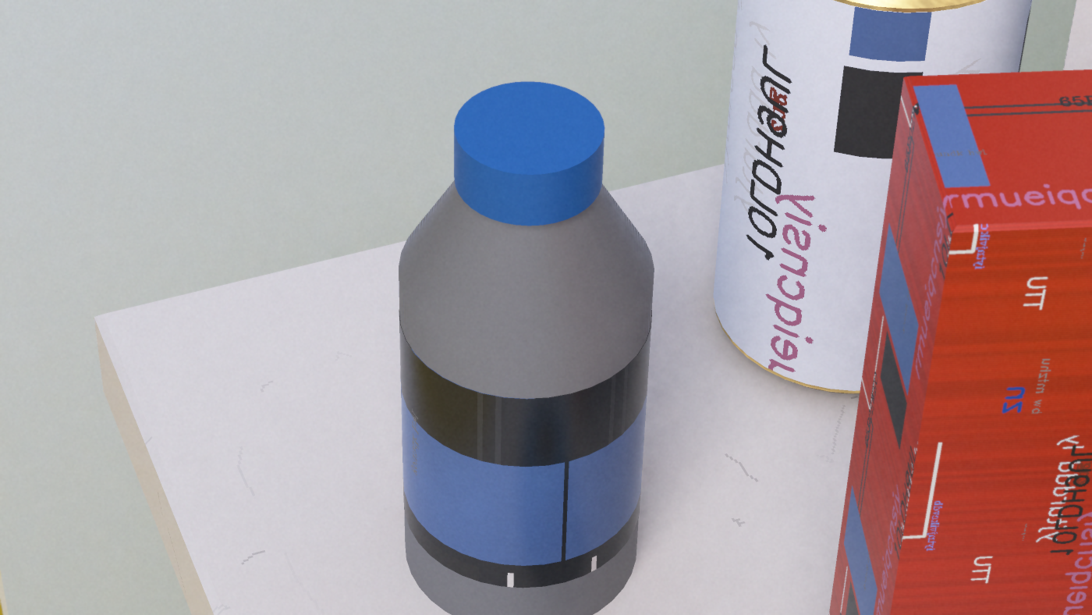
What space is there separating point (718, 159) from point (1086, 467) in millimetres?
608

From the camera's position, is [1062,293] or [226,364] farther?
[226,364]

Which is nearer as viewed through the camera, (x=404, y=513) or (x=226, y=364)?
(x=404, y=513)

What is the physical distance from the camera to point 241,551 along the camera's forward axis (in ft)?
1.96

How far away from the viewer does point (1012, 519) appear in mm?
447

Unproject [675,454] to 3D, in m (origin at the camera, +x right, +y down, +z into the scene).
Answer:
(0.031, 0.035, 0.623)

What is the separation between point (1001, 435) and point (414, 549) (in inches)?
7.37

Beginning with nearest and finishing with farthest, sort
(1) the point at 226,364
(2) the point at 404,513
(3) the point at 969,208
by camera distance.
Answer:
(3) the point at 969,208
(2) the point at 404,513
(1) the point at 226,364

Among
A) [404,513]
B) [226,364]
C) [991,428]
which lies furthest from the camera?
[226,364]

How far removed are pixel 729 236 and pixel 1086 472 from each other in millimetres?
201

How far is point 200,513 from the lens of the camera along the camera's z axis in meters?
0.60

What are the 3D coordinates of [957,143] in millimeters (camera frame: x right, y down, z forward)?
(66, -26, 417)

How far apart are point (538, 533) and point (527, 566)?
10mm

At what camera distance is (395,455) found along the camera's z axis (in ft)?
2.04

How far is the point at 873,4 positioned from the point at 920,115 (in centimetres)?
14.0

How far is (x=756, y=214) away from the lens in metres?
0.61

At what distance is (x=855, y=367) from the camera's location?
62.8 centimetres

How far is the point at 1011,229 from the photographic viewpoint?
402mm

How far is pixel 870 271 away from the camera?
0.61 metres

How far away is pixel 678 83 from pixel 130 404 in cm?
41.7

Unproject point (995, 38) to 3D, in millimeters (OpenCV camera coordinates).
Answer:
(99, -59, 572)

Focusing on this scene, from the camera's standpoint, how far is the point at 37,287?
3.118 feet
